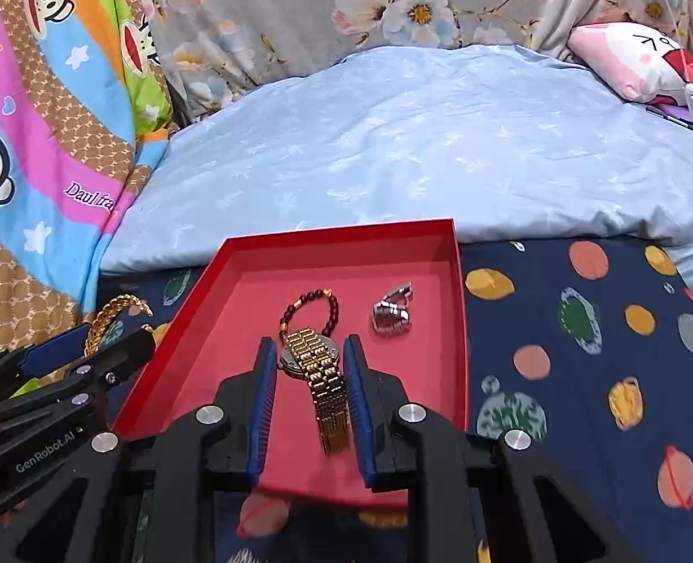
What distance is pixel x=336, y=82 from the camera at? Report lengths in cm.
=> approximately 86 cm
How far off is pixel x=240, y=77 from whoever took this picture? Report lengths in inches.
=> approximately 38 in
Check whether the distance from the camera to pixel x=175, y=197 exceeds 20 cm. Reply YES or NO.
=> YES
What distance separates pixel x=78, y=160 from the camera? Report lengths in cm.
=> approximately 51 cm
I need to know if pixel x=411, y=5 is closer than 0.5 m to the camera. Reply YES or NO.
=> NO
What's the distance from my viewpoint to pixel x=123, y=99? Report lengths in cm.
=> approximately 62 cm
